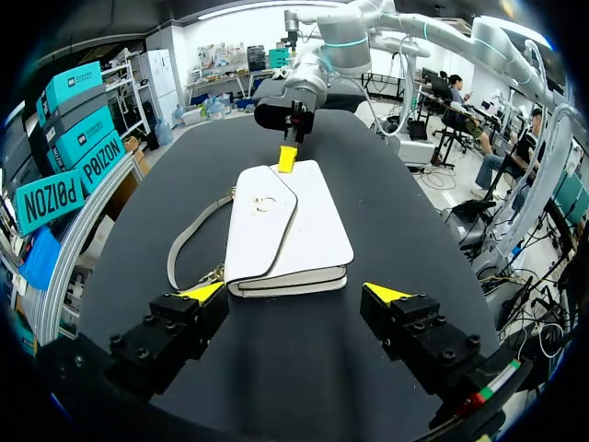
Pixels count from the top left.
Estimate how far from the lens the spot at pixel (432, 153) is.
A) 388.9 centimeters
B) 93.9 centimeters
C) 150.8 centimeters
D) 242.2 centimeters
-> C)
Estimate how far from the lens the bag at (313, 231) is.
A) 20.7 centimeters
B) 65.5 centimeters
C) 36.8 centimeters
-> A)
Estimate how far from the lens the spot at pixel (252, 281) is.
A) 18.6 centimeters
B) 11.2 centimeters
C) 6.7 centimeters
-> A)
